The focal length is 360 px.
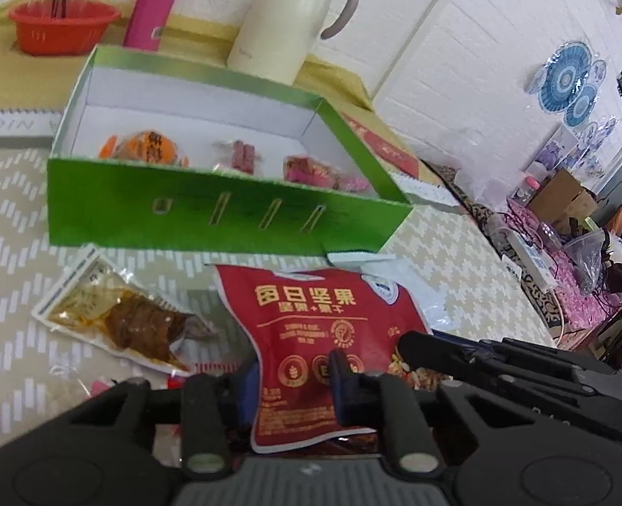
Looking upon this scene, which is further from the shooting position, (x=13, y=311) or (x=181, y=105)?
(x=181, y=105)

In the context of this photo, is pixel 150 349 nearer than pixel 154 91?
Yes

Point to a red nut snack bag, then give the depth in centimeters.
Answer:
[327,330], 17.8 centimeters

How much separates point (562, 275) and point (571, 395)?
1143mm

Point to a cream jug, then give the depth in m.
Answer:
[293,13], 0.509 m

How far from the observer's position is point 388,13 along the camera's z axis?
0.665m

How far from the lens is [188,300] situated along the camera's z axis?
0.730 feet

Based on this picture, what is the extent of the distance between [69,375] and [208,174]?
13.9 cm

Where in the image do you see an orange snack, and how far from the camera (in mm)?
(147, 150), 234 mm

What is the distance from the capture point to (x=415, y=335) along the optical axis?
0.199 m

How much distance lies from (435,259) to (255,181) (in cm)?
27.3

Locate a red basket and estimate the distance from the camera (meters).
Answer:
[64, 25], 0.324 meters

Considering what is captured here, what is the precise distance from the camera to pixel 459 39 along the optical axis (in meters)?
0.760

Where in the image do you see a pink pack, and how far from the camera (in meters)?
[313,172], 0.305 meters

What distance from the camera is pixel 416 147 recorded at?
3.330 feet

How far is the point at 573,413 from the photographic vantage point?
0.113 meters

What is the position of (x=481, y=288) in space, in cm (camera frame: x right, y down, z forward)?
(21.9, 4.4, 42.9)

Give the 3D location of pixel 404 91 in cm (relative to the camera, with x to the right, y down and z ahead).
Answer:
(23.8, -41.6, 84.9)

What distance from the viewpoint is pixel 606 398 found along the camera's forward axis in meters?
0.133

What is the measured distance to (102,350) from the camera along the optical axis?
17.1cm

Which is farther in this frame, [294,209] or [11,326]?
[294,209]

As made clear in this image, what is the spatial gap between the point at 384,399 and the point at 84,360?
162mm

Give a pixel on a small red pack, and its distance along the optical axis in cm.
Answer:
(240,154), 32.6 cm
